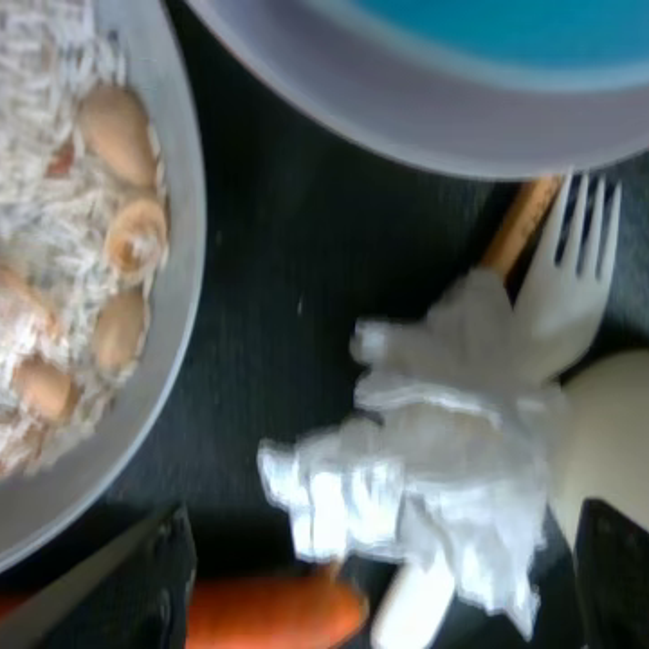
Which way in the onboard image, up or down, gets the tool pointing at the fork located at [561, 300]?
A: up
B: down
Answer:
A
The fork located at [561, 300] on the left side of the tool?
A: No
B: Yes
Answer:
A
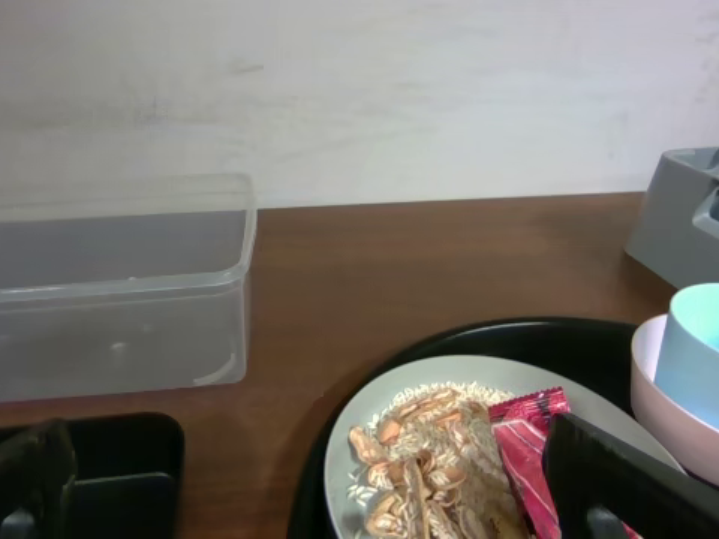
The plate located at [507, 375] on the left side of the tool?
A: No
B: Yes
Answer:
A
